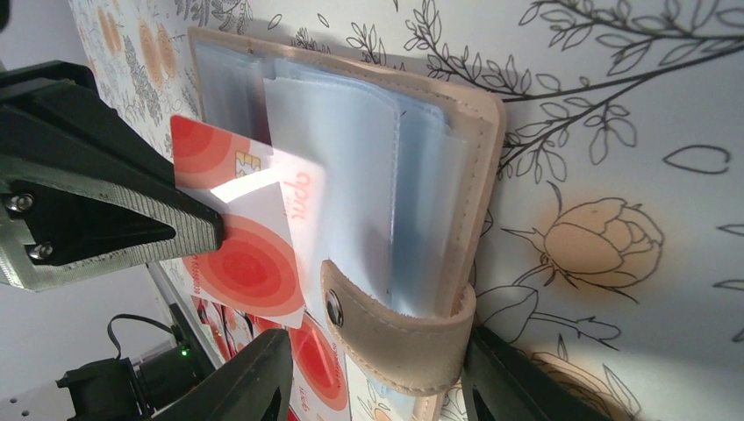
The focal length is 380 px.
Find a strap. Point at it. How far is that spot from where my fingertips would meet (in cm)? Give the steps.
Where the fingertips would meet: pixel (381, 347), depth ~ 9.5 cm
Strap: pixel (406, 348), depth ~ 8.2 cm
Ahead = object depth - fingertip depth = 8.2 - 9.5 = -1.3 cm
Right of the fingertips ~ 0.5 cm
Down from the fingertips ~ -0.4 cm
Total distance = sqrt(ahead**2 + right**2 + down**2) = sqrt((-1.3)**2 + 0.5**2 + (-0.4)**2) = 1.4 cm
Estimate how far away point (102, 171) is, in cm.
12.2
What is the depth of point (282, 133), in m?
0.119
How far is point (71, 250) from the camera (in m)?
0.140
